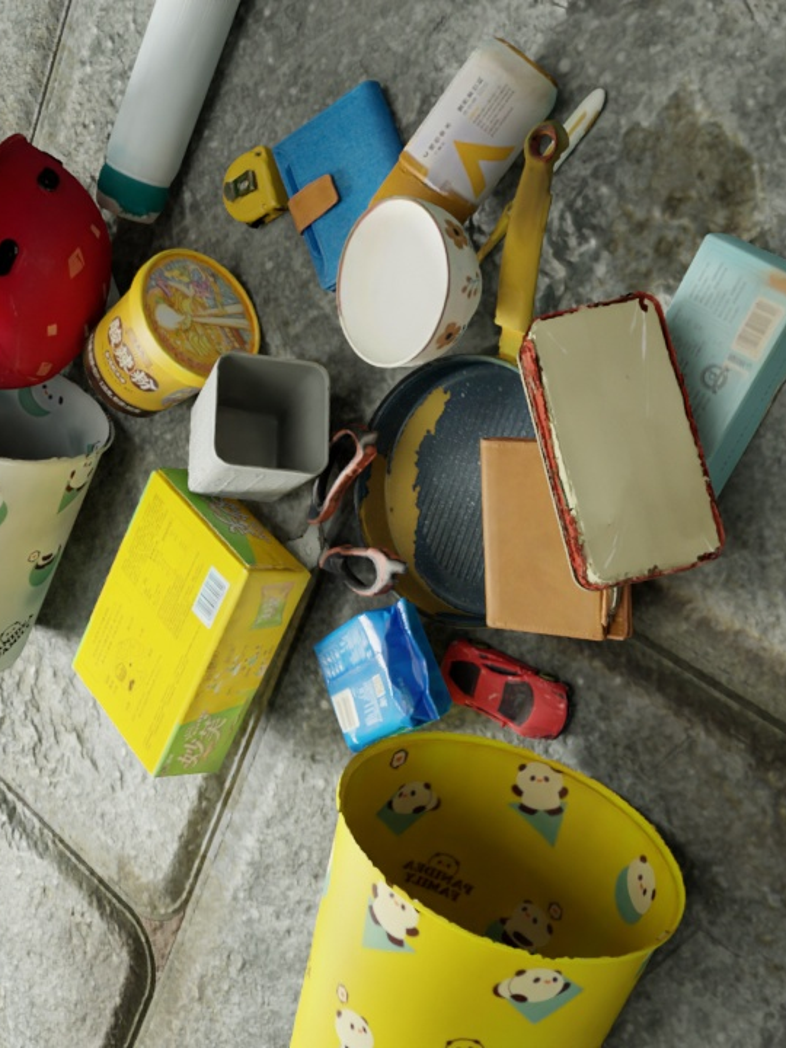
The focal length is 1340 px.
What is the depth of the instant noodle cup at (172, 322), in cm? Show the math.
Opposite edges: (89, 383), (240, 281)
Physical size: about 15.3 cm
Apparent size = sqrt((240 - 89)^2 + (383 - 281)^2) = 182 px
Depth = focal length * physical size / apparent size = 1340 * 15.3 / 182 = 112.6 cm
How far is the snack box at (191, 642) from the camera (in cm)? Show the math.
Opposite edges: (244, 505), (133, 753)
Physical size: about 22.6 cm
Apparent size = sqrt((244 - 133)^2 + (753 - 505)^2) = 272 px
Depth = focal length * physical size / apparent size = 1340 * 22.6 / 272 = 111.3 cm
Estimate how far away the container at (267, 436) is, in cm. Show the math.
Opposite edges: (257, 354), (257, 502)
Physical size: about 11.6 cm
Apparent size = 502 - 354 = 148 px
Depth = focal length * physical size / apparent size = 1340 * 11.6 / 148 = 105.0 cm
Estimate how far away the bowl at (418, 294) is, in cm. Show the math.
Opposite edges: (408, 196), (408, 368)
Physical size: about 11.6 cm
Apparent size = 368 - 196 = 172 px
Depth = focal length * physical size / apparent size = 1340 * 11.6 / 172 = 90.4 cm
